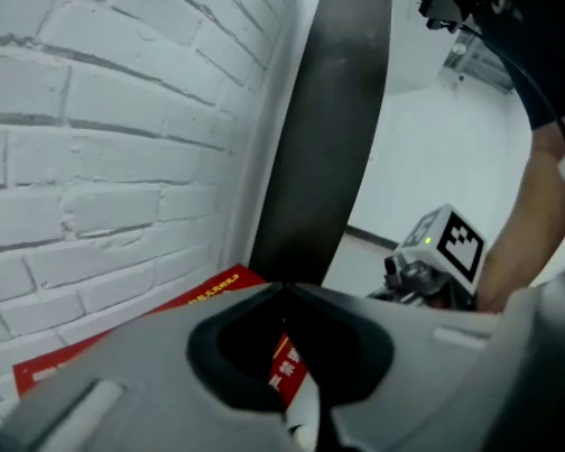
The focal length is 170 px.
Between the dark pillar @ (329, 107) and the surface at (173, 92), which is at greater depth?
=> dark pillar @ (329, 107)
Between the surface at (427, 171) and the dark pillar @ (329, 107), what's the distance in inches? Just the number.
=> 112.7
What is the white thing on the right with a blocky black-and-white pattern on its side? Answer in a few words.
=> A cube with fiducial markers
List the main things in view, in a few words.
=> Gripper, white wall, dark upright panel, red printed items, person's arm, cube with black-and-white marker
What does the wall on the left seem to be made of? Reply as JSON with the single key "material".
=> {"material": "painted brick"}
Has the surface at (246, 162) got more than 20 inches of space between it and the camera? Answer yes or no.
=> no
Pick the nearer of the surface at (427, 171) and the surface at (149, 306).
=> surface at (149, 306)
